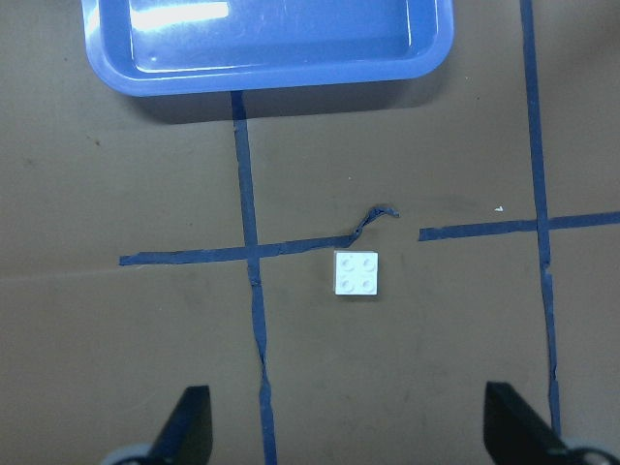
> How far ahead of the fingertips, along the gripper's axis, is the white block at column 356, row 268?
18.3 centimeters
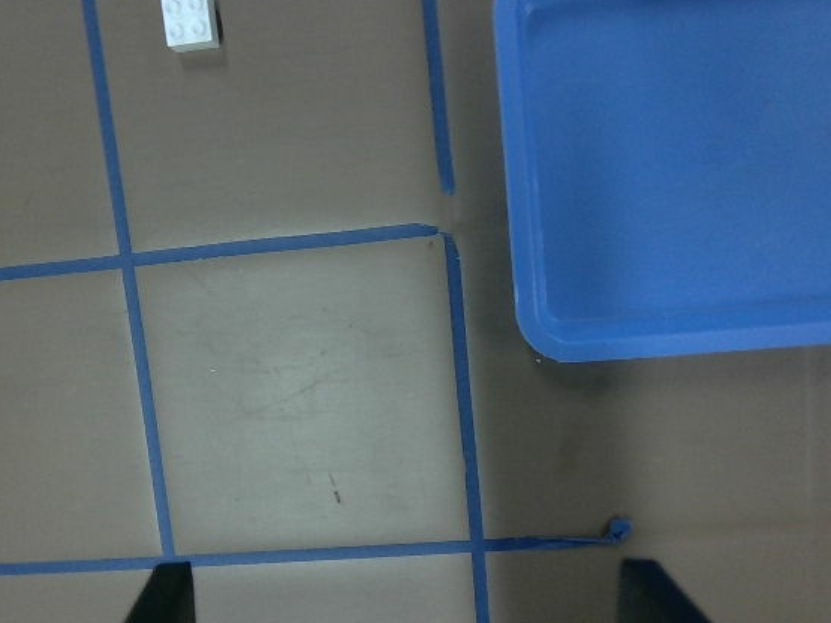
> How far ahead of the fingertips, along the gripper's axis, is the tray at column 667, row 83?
32.1 centimeters
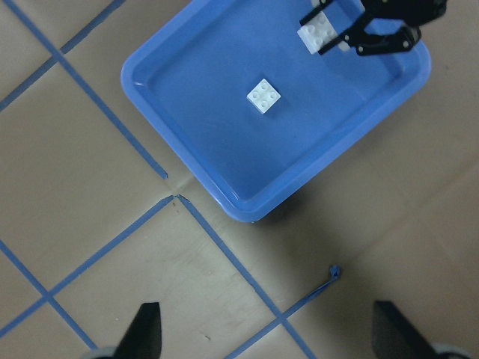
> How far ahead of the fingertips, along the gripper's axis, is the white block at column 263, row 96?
31.2 centimeters
